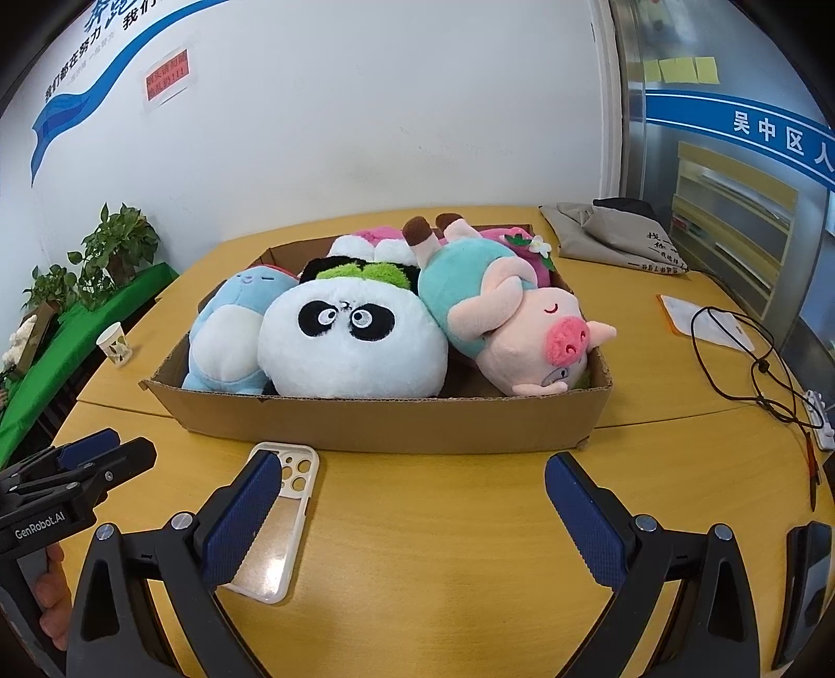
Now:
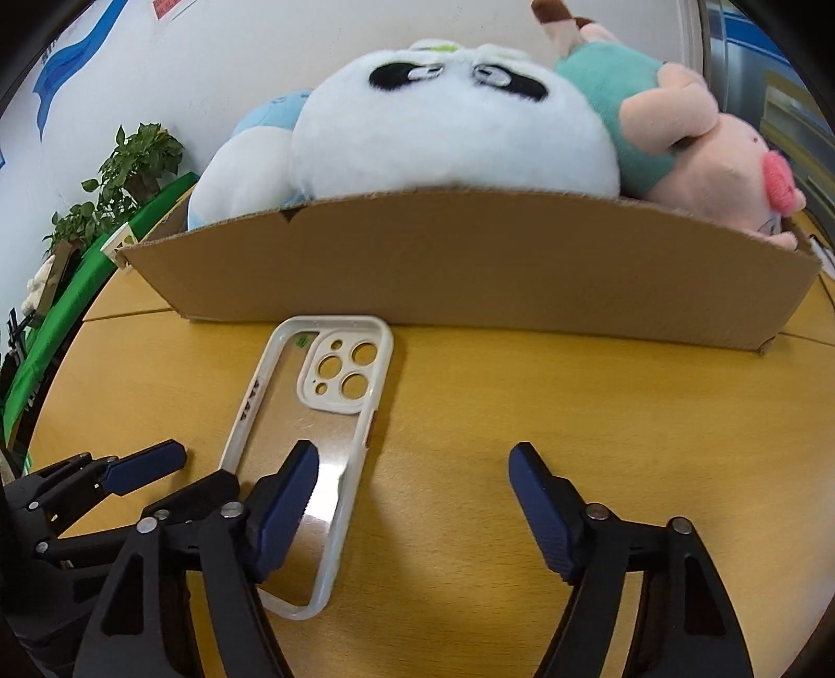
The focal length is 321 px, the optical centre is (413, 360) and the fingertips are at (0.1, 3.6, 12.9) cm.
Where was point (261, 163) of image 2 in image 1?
[240, 340]
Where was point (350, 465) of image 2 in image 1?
[296, 524]
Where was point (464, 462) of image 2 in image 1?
[363, 525]
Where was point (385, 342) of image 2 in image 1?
[314, 461]
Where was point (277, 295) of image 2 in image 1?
[252, 429]
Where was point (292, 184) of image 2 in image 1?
[260, 365]
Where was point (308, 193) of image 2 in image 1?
[269, 378]
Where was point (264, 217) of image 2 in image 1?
[248, 398]
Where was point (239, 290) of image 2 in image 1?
[229, 424]
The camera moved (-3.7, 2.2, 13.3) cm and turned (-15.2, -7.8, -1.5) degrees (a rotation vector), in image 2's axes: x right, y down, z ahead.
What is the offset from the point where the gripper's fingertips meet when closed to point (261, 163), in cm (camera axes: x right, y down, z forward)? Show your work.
Match in image 1: (240, 340)
Lens distortion: too large to triangulate
Depth by eye ≈ 15.2 cm
Right of the camera ≈ -9.2 cm
Down from the camera ≈ -12.0 cm
From the fingertips = (right, down, depth) − fingertips = (-9.2, -12.0, 15.2) − (0.1, 3.6, 12.9) = (-9.3, -15.6, 2.3) cm
Between the fingers? no
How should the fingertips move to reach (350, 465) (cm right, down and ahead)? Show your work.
Match in image 1: (296, 524)
Lens distortion: too large to triangulate
Depth by eye ≈ 12.7 cm
Right of the camera ≈ -2.6 cm
Down from the camera ≈ 4.4 cm
From the fingertips = (right, down, depth) − fingertips = (-2.6, 4.4, 12.7) − (0.1, 3.6, 12.9) = (-2.7, 0.8, -0.2) cm
Between the fingers? maybe
